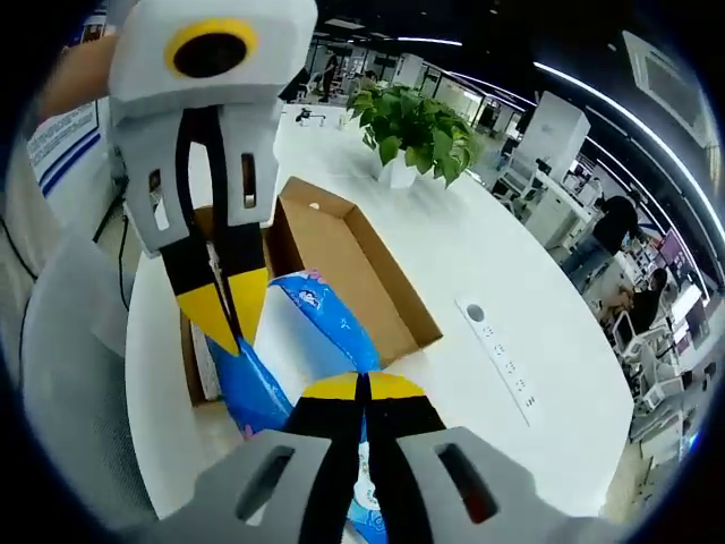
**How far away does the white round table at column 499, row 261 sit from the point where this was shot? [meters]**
0.561 m

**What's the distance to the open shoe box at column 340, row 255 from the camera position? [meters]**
0.370 m

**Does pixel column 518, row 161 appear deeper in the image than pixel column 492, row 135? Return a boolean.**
false

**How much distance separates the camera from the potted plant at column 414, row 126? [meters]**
0.497 m

